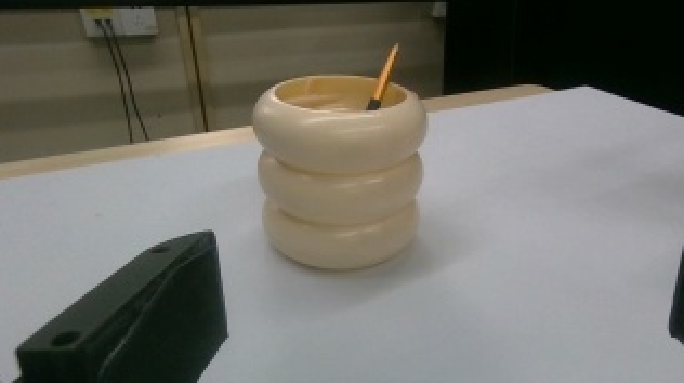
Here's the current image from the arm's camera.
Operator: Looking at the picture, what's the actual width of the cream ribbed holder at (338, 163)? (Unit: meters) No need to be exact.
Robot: 0.10 m
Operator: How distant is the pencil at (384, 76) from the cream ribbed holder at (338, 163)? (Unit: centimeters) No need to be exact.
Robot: 8 cm
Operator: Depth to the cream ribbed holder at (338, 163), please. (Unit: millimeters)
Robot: 248 mm
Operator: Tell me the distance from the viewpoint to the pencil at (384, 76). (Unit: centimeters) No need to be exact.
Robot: 29 cm
